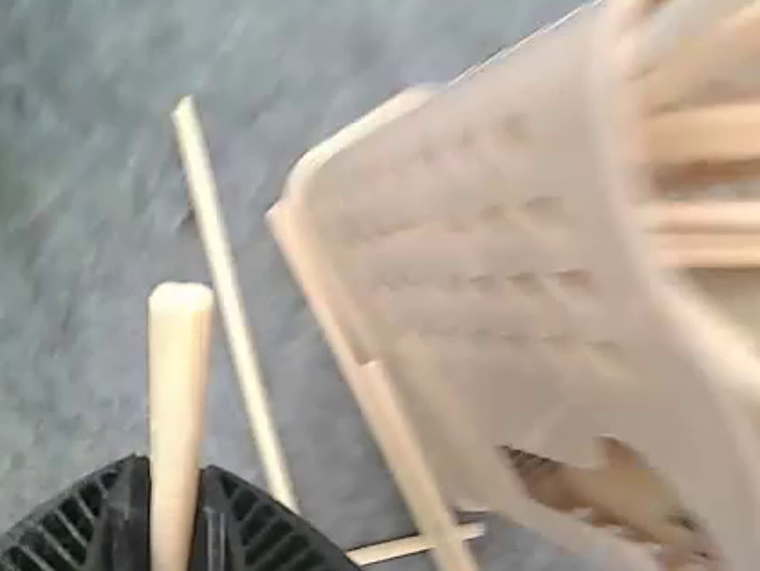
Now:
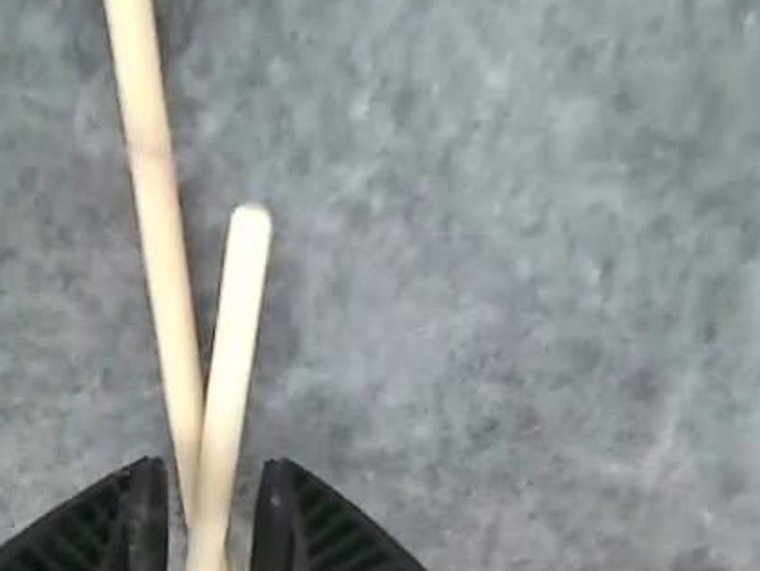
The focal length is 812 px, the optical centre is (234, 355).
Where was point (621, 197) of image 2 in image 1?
[22, 430]
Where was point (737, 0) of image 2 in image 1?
[53, 347]
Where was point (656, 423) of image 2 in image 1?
hidden
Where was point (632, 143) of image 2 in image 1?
[21, 406]
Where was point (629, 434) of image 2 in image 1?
hidden
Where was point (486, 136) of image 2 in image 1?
out of view
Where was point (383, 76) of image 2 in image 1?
out of view
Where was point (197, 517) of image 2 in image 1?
out of view
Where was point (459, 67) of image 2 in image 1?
out of view
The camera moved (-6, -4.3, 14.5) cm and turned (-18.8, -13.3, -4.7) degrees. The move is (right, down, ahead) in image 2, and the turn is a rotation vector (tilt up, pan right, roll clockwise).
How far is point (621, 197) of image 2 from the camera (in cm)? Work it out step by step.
In image 1: (22, 430)
Lens distortion: small
Without the rotation = (22, 430) rotated by (18.8, 13.3, 4.7) degrees = (219, 151)
Parallax in x = 219 − 621 = -402 px
Pixels from centre = 219 − 234 = -15 px
Depth = (focal length × move right − pixels from centre × move ahead) ÷ parallax = (812 × (-6) − (-15) × 14.5) ÷ (-402) = (-4872 − (-217.5)) ÷ (-402) = -4654.5 ÷ (-402) = 11.6 cm
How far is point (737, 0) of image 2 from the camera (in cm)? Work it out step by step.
In image 1: (53, 347)
Lens distortion: small
Without the rotation = (53, 347) rotated by (18.8, 13.3, 4.7) degrees = (253, 64)
Parallax in x = 253 − 737 = -484 px
Pixels from centre = 253 − 234 = 19 px
Depth = (focal length × move right − pixels from centre × move ahead) ÷ parallax = (812 × (-6) − 19 × 14.5) ÷ (-484) = (-4872 − 275.5) ÷ (-484) = -5147.5 ÷ (-484) = 10.6 cm
